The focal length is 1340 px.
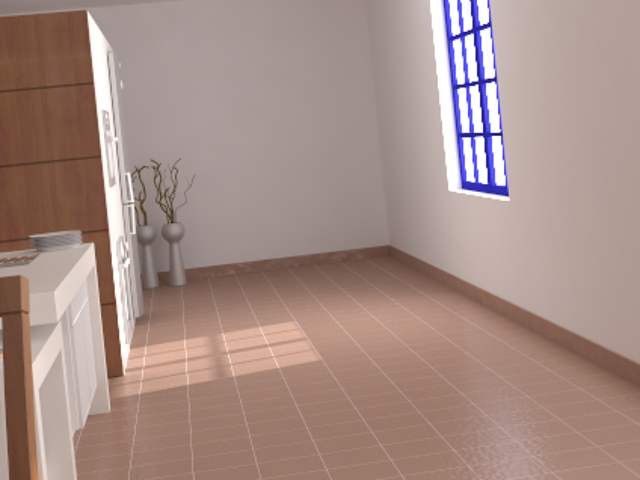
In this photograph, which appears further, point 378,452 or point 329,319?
point 329,319

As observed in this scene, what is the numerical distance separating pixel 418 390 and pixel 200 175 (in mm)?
6275

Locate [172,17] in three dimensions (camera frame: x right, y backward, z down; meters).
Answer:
(-1.32, -12.01, -1.99)

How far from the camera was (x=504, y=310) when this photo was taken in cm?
803

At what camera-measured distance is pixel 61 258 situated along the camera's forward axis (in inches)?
226

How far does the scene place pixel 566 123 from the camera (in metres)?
6.33

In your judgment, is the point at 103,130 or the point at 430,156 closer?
the point at 103,130

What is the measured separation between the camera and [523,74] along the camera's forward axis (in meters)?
7.02

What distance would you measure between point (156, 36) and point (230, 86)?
0.79m

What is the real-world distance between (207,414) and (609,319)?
6.13 feet

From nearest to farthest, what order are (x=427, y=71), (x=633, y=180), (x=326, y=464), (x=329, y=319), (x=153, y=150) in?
(x=326, y=464), (x=633, y=180), (x=329, y=319), (x=427, y=71), (x=153, y=150)

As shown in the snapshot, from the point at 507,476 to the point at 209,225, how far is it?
7824 mm

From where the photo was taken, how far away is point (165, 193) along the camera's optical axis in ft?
38.8

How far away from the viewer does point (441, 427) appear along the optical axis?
17.7ft

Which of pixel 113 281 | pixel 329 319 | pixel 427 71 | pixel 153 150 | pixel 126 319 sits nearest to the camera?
pixel 113 281

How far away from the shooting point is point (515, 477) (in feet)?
14.9

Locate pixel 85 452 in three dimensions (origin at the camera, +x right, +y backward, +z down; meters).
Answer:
(-0.96, -5.73, 0.87)

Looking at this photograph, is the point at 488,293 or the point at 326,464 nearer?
the point at 326,464

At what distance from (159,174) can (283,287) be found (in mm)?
1701

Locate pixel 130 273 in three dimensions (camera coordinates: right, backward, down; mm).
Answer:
(-1298, -9431, 226)

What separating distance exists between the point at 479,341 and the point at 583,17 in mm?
2101

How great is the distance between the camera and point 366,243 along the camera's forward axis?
1234 centimetres

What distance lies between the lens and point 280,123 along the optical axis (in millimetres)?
12182
